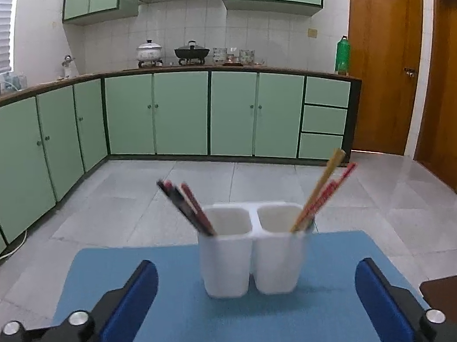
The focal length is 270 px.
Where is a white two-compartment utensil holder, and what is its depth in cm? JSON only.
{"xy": [255, 241], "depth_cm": 32.6}
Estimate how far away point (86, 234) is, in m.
1.220
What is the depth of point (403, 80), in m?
2.379
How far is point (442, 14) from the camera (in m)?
1.862
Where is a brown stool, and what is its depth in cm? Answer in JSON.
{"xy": [452, 294], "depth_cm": 66.6}
